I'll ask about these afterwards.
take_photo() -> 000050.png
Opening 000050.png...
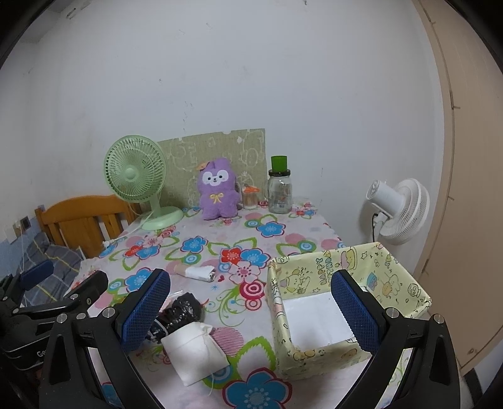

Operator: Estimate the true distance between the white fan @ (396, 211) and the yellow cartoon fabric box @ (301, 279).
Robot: My estimate is 23.7 inches.
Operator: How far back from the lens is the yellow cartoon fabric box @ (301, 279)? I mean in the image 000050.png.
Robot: Somewhere near 11.2 inches.
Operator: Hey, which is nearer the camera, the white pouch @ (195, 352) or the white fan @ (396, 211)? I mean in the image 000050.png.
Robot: It looks like the white pouch is nearer.
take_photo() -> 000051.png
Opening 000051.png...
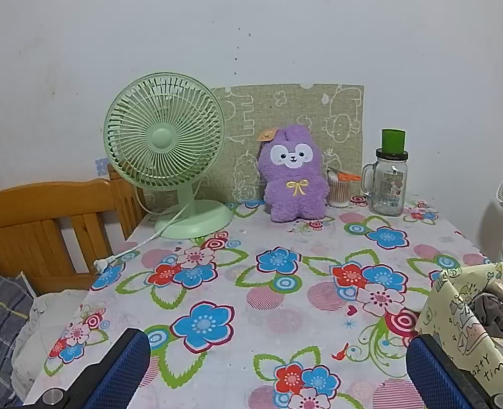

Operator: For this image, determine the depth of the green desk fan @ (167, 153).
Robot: 20.3 inches or so.
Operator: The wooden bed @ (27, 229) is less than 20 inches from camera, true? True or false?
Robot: false
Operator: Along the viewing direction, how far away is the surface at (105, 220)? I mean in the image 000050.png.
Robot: 29.8 inches or so.
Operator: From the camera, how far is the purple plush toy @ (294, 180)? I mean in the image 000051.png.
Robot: Around 25.1 inches.
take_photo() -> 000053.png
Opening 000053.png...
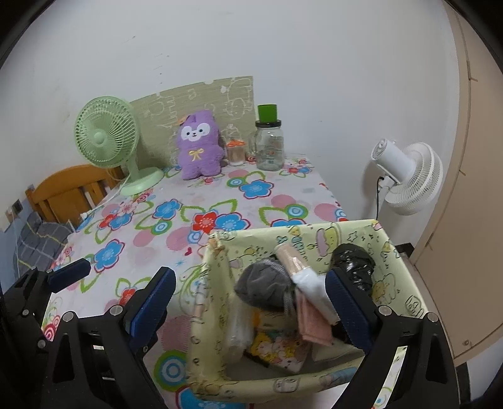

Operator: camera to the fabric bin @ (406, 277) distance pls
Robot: It's roughly 5.2 inches from the lens.
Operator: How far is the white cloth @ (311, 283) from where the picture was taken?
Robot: About 6.3 inches.
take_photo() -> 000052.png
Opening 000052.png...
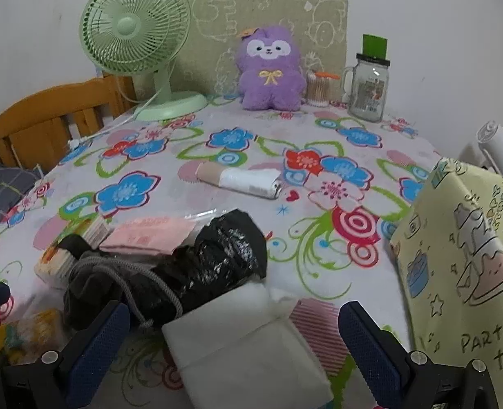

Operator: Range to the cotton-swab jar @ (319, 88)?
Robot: Somewhere near 20.0 inches.
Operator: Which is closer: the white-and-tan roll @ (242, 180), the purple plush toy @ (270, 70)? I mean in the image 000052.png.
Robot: The white-and-tan roll, by the look of it.
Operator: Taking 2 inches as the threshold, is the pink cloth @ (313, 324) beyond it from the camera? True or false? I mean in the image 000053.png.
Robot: true
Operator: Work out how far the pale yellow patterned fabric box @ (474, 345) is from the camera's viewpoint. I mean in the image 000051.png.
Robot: 7.5 inches.
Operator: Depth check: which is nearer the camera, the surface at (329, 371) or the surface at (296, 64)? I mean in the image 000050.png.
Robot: The surface at (329, 371) is in front.
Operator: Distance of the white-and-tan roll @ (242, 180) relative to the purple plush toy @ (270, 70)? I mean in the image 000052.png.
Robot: Roughly 12.5 inches.
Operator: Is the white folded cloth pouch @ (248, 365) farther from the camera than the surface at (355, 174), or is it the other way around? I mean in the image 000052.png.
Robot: My answer is the surface at (355, 174).
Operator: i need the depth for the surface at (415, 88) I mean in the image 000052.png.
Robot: Around 20.6 inches.
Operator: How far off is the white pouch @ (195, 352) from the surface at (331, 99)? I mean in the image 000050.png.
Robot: roughly 33.9 inches
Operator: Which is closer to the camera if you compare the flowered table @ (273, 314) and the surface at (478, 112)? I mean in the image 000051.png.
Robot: The flowered table @ (273, 314) is in front.
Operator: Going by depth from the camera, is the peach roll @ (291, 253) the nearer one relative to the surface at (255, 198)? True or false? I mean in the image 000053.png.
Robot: true
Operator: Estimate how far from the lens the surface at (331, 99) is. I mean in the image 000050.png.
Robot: Its depth is about 24.2 inches.
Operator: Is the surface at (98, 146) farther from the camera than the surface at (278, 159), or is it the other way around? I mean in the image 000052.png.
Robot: the surface at (98, 146)
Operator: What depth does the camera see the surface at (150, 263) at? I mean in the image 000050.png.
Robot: It's about 17.3 inches away.
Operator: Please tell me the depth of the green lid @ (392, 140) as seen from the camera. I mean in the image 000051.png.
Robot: Close to 23.4 inches.
